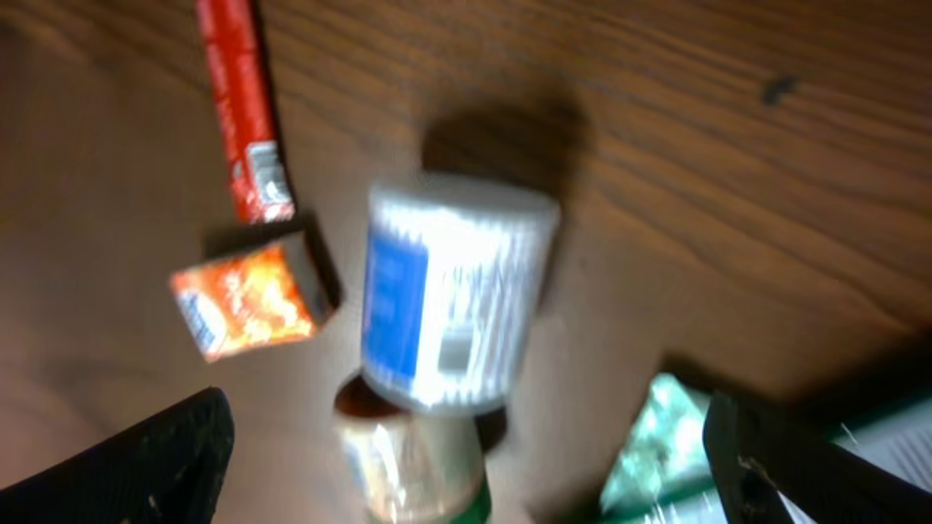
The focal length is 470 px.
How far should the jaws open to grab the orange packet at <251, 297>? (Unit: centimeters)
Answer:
4.9
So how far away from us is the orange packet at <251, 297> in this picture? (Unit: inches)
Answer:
9.5
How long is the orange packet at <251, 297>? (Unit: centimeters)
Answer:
7.6
